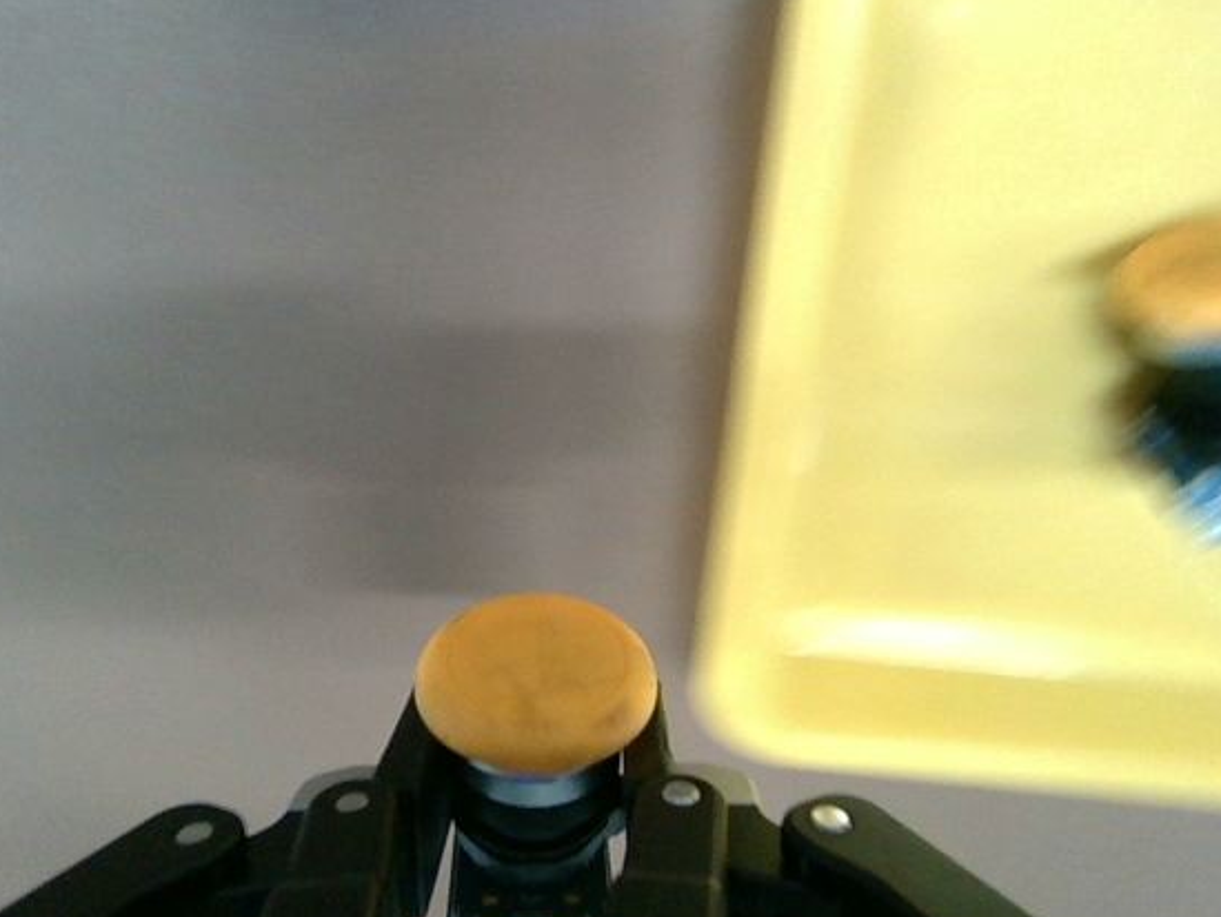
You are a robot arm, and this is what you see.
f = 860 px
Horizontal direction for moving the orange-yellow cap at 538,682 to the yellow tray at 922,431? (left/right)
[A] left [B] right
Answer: B
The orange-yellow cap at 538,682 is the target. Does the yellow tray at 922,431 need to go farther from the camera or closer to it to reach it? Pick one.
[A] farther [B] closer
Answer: B
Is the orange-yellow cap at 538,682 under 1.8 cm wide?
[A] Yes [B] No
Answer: B
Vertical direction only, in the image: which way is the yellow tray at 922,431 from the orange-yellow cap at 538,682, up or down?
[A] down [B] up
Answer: B
